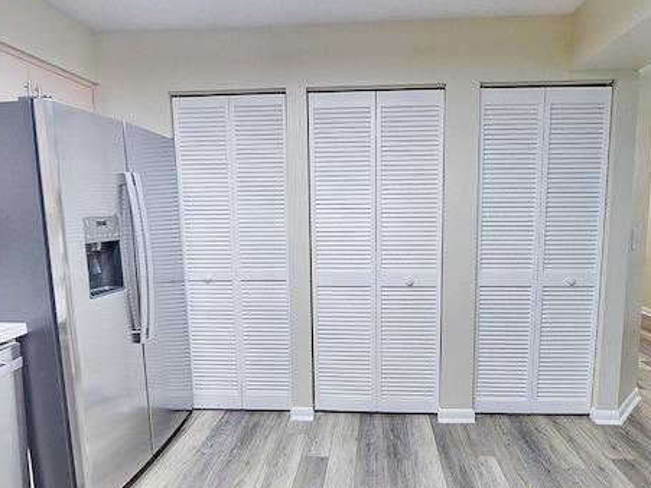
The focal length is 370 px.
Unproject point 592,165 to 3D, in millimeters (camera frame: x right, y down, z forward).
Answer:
(1649, -484, 2174)

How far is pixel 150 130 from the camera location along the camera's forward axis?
2309 mm

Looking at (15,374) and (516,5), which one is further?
(516,5)

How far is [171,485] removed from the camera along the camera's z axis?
1.95 metres

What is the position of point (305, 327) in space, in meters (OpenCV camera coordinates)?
(-0.12, 0.55, 2.48)

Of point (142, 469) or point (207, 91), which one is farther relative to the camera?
point (207, 91)

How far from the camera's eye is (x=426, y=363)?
241 cm

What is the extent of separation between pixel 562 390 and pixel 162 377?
2498 mm

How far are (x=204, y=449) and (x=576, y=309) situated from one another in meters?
2.44

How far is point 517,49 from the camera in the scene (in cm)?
215

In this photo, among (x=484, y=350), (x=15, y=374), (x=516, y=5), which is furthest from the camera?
(x=484, y=350)

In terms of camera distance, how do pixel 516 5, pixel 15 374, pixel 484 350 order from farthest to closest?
pixel 484 350 → pixel 516 5 → pixel 15 374

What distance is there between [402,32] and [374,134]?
616 millimetres

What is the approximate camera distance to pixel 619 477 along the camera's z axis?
1.80 meters

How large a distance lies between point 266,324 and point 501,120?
1.99 meters

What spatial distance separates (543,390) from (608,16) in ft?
7.13

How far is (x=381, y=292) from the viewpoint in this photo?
2.41 metres

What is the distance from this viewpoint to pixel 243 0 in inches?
81.0

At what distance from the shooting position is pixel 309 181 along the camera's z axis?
7.87 feet

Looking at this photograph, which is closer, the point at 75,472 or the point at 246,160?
the point at 75,472

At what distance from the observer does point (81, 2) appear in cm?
215

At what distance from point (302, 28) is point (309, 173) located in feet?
2.87

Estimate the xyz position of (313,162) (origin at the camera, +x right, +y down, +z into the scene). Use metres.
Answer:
(-0.06, -0.52, 2.39)
